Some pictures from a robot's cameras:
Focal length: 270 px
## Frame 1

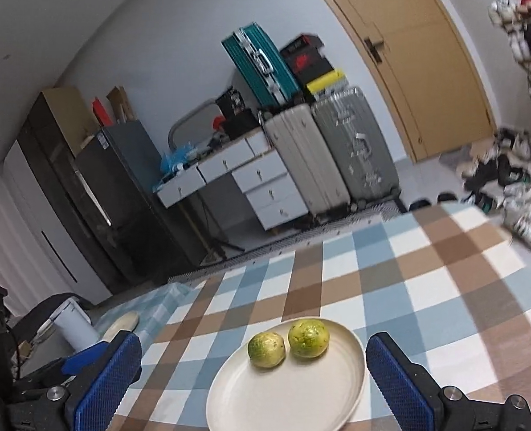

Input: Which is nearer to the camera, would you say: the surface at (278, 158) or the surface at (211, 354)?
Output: the surface at (211, 354)
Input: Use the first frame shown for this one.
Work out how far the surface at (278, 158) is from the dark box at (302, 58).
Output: approx. 2.4 ft
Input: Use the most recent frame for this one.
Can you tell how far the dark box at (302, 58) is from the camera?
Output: approx. 5.3 ft
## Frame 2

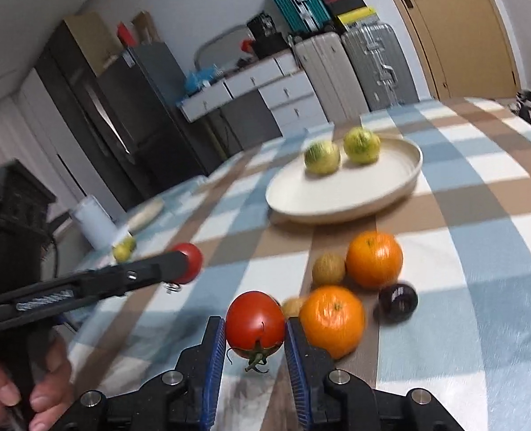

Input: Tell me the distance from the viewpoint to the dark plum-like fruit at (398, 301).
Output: approx. 0.5 ft
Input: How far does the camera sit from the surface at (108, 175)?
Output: approx. 8.7 ft
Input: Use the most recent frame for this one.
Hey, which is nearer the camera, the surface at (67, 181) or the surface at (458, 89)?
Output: the surface at (458, 89)
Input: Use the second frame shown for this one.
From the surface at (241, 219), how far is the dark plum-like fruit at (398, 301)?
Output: approx. 0.9 ft
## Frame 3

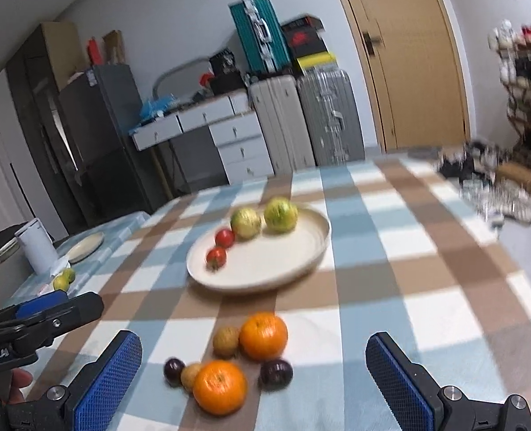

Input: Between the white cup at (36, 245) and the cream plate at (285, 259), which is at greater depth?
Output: the white cup
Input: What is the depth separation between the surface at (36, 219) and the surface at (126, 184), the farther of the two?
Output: approx. 3.9 ft
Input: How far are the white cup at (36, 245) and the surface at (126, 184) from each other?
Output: approx. 4.3 ft
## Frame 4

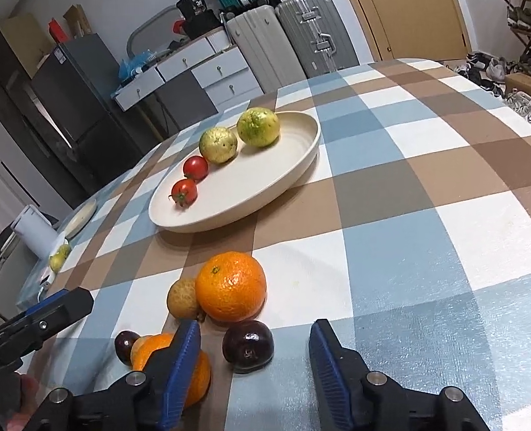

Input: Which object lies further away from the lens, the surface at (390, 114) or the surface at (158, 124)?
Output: the surface at (158, 124)
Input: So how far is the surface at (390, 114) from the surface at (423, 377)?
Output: approx. 0.9 ft
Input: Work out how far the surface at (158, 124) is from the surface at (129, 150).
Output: approx. 1.2 ft
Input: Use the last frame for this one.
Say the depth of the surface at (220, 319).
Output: approx. 0.5 ft
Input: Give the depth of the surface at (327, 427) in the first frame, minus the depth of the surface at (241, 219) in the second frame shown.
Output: -0.6 ft
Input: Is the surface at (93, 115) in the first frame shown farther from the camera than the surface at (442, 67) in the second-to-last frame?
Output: yep
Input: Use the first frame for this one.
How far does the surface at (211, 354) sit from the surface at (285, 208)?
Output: approx. 5.0 ft
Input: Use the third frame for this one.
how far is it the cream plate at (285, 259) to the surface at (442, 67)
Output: approx. 8.2 ft
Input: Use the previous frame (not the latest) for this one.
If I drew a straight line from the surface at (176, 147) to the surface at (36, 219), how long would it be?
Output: approx. 5.3 ft
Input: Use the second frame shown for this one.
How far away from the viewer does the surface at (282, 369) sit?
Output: approx. 0.5 ft
